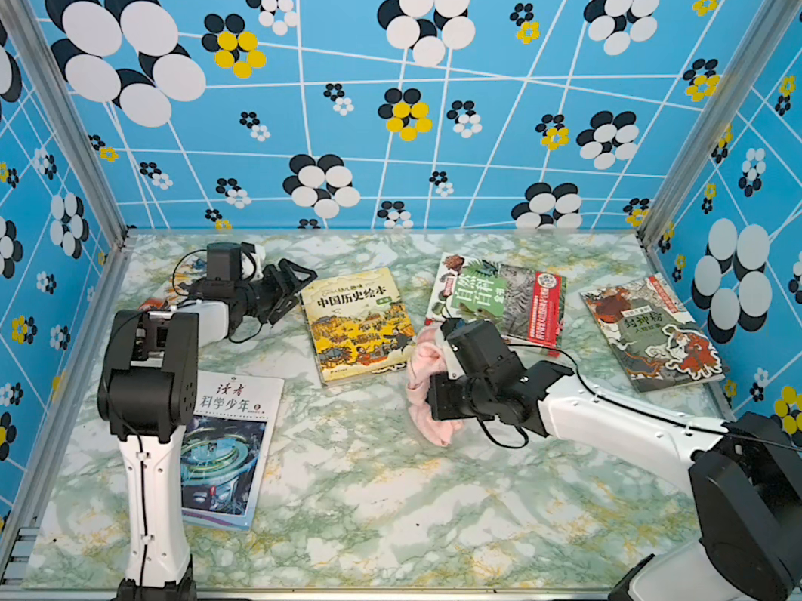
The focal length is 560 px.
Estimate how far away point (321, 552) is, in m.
0.82
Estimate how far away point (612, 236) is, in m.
1.21
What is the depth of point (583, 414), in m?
0.58
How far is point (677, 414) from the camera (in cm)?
52.0
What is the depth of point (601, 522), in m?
0.84
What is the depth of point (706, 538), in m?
0.48
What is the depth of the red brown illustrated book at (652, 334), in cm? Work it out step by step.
Actual size ≈ 22.8 cm
Edges: (621, 282), (684, 386)
Apparent size = √((684 − 621)² + (386 − 282)²) = 122 px
Distance from the camera = focal length × actual size ÷ apparent size = 560 × 22.8 ÷ 122 = 104.7 cm
